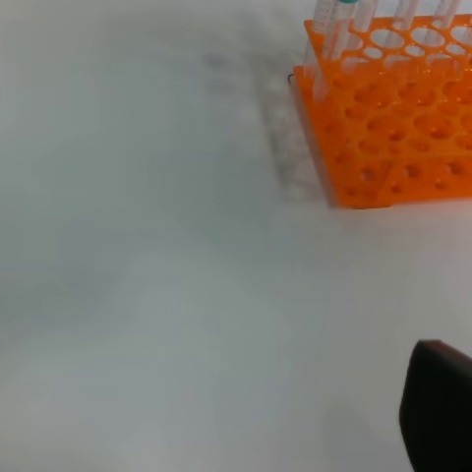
forward reach from the gripper tips to the rack @ (393, 128) = 11.0 in
lateral correction for the rack @ (393, 128) = 5.7 in right
